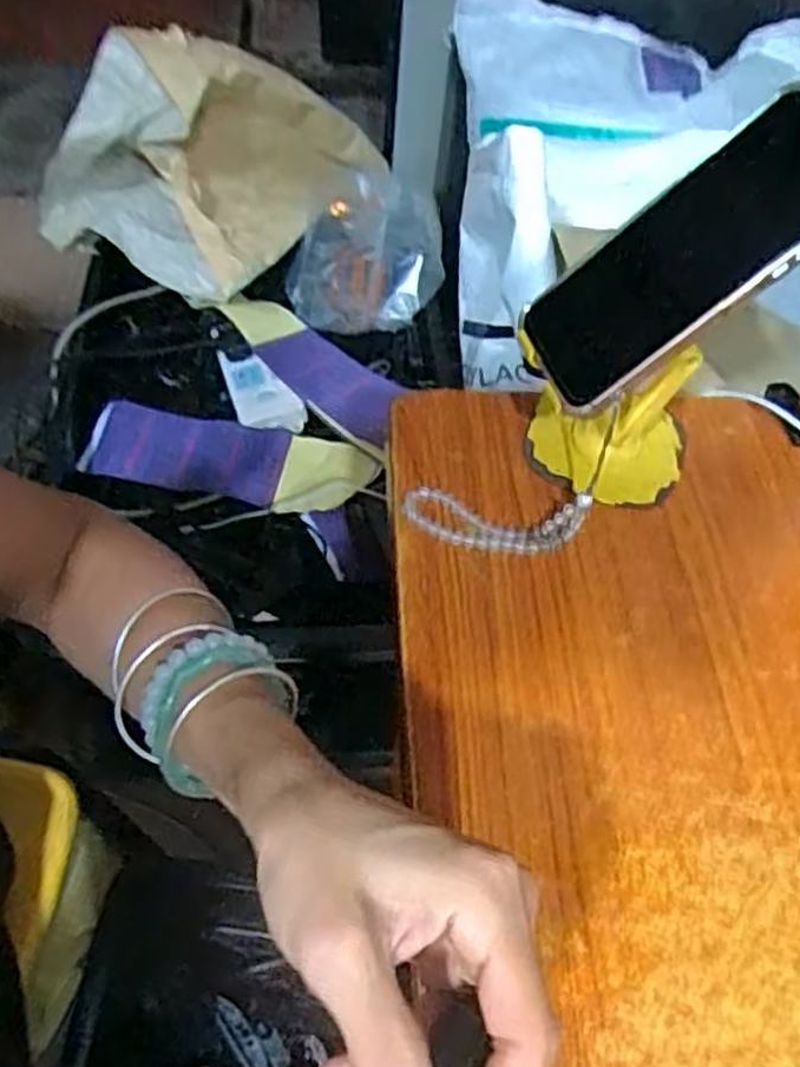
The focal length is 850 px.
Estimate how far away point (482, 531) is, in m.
0.444
